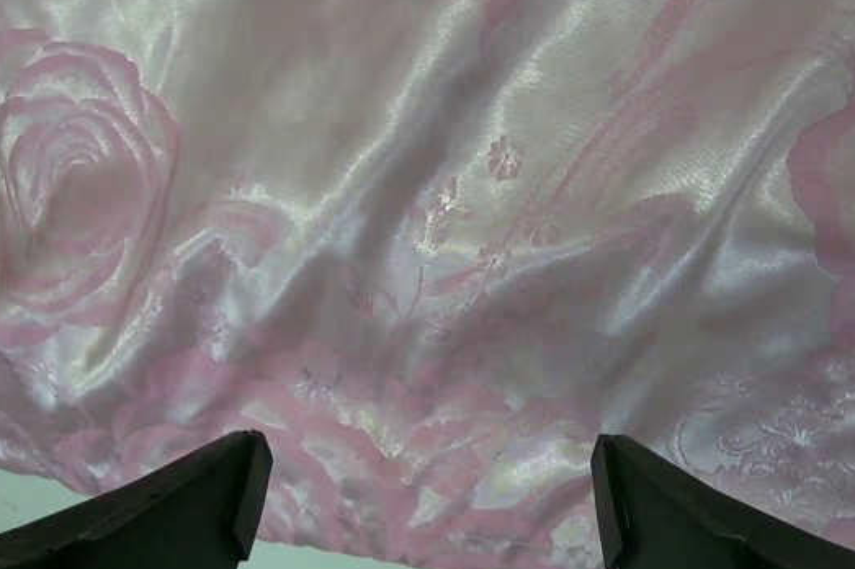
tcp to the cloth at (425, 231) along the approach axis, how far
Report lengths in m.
0.108 meters

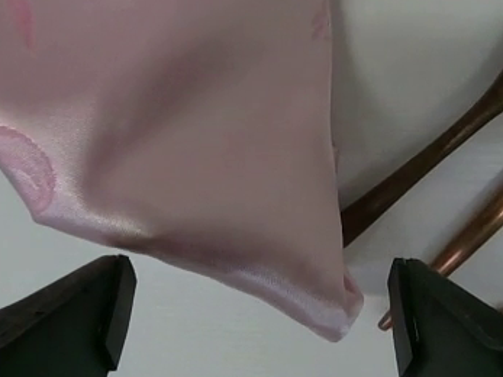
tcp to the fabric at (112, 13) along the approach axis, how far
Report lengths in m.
0.042 meters

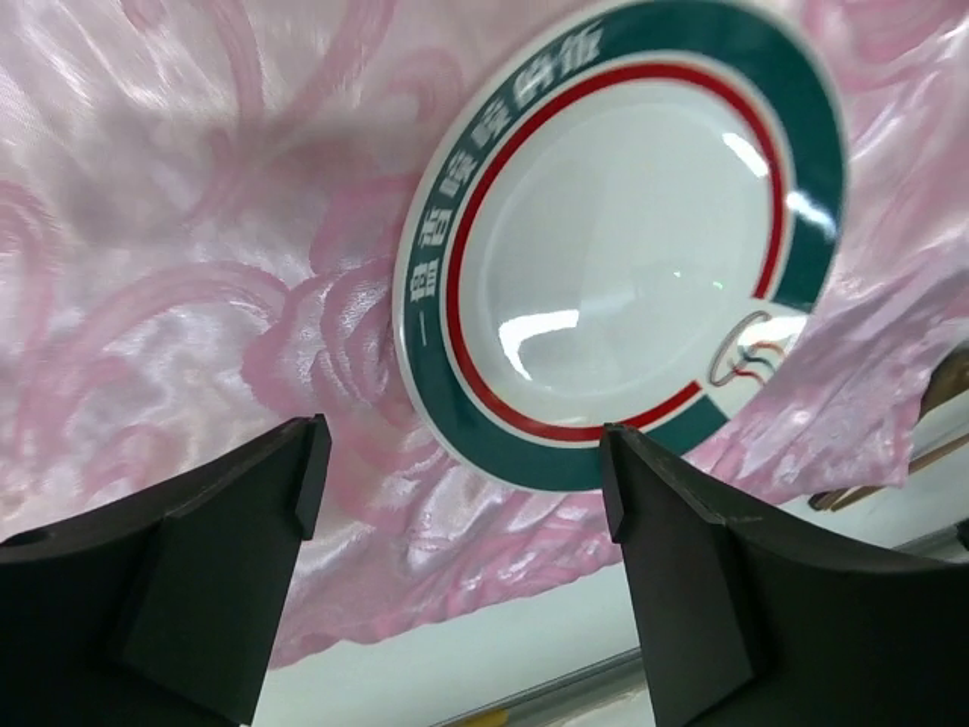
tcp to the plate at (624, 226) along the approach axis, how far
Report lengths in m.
0.108 meters

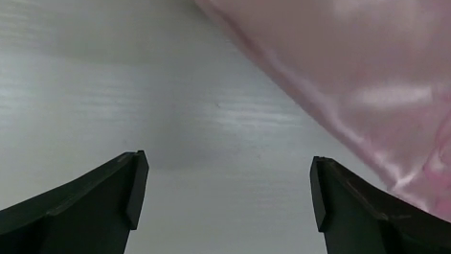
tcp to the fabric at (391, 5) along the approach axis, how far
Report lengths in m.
0.087 meters

